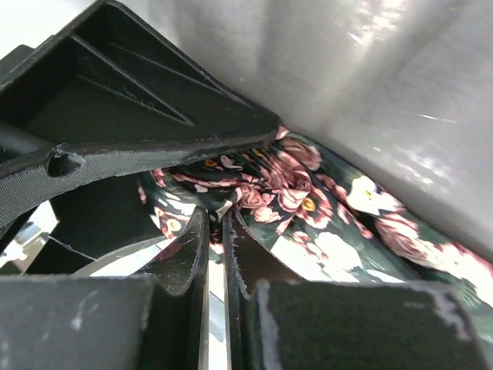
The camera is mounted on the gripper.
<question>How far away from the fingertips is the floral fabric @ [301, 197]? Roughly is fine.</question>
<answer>4 cm.</answer>
